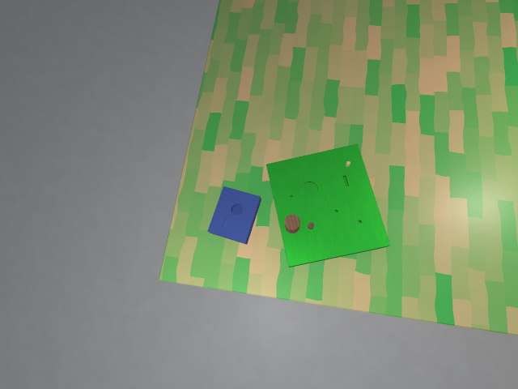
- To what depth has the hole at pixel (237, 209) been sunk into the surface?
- Around 0.4 inches
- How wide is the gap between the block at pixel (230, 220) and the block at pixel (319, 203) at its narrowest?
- Around 1.0 inches
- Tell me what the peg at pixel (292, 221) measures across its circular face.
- Around 1.1 inches
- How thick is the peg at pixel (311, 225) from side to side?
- Around 0.4 inches
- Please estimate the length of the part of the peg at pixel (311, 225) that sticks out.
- Around 0.6 inches
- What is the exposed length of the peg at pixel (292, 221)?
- Around 1.7 inches
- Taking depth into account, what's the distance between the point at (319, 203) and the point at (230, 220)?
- Around 6.7 inches
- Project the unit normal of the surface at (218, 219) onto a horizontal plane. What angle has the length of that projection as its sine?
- Around 0 deg
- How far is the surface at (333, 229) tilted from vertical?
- Around 90 deg
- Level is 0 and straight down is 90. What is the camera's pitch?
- Around 73 deg
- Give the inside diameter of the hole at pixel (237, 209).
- Around 0.9 inches
